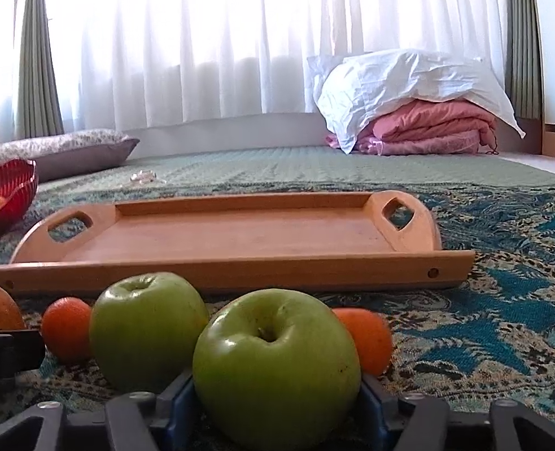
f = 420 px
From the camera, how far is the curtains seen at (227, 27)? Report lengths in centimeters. 169.3 cm, roughly.
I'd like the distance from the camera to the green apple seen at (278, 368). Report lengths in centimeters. Looks like 10.5 cm.
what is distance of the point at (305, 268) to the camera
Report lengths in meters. It's about 0.275 m away.
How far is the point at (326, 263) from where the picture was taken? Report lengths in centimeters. Close to 27.4 cm.
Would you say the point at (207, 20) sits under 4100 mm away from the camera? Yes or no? Yes
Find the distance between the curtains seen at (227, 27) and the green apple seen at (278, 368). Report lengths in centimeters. They're about 184.2 cm apart.
